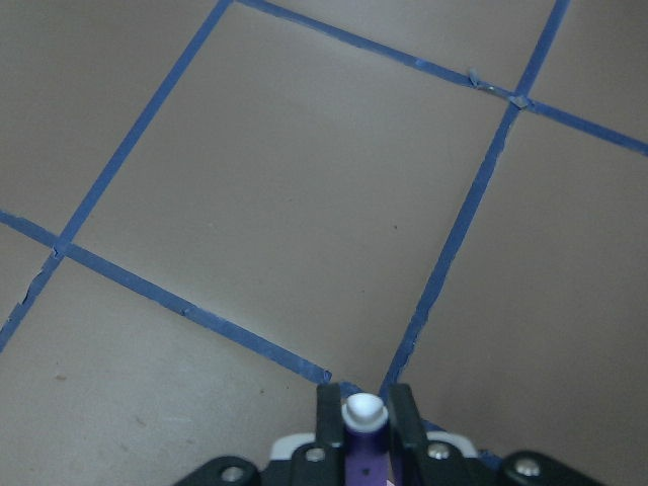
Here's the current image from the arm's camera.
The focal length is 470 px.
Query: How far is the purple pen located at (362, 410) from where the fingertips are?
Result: Roughly 0.026 meters
